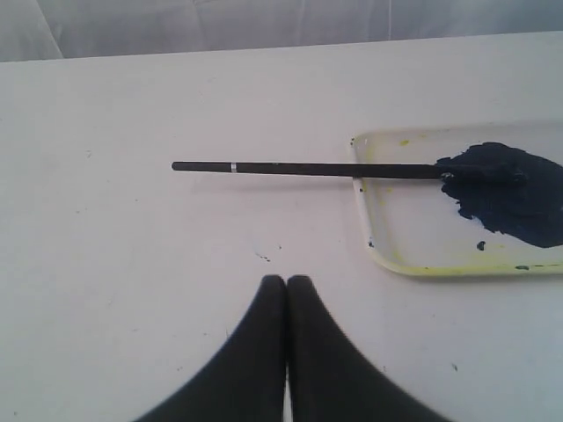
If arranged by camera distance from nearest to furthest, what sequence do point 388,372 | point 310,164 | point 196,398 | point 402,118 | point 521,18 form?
1. point 196,398
2. point 388,372
3. point 310,164
4. point 402,118
5. point 521,18

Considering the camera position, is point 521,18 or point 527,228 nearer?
point 527,228

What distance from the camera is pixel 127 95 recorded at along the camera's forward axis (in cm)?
59.2

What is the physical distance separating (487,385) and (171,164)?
0.30m

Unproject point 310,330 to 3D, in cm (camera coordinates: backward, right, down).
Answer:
(-8.7, 0.6, 2.8)

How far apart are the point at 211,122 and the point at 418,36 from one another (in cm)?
39.2

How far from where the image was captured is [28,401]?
259 mm

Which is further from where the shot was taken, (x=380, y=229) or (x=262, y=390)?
(x=380, y=229)

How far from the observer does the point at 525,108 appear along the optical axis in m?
0.48

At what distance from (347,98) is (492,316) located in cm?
33.1

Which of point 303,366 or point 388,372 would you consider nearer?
point 303,366

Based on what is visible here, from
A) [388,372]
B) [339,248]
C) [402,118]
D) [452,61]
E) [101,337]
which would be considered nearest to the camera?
[388,372]

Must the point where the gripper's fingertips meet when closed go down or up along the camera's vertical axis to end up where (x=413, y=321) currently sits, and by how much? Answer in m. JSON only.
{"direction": "down", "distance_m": 0.051}

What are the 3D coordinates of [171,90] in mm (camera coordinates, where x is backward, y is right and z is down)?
(-595, -149, -138)

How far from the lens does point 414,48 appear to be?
660 mm

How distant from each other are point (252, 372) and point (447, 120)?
1.502 feet

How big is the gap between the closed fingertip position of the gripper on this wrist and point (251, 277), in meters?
0.20

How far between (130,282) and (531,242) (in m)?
0.30

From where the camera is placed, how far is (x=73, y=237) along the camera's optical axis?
1.209 ft

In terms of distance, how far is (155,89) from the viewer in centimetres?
60.2

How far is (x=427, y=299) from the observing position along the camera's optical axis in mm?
291

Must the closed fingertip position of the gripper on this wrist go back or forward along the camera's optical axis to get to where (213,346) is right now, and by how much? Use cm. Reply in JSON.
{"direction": "forward", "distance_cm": 15.8}

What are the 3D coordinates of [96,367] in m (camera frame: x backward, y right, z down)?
(-0.273, -0.115, 0.110)

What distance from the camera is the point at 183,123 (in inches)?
20.24

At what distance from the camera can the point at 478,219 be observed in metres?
0.35

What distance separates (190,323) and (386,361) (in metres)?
0.13

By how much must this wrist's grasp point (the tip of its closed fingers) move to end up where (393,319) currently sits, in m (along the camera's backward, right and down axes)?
(-0.162, 0.072, 0.051)
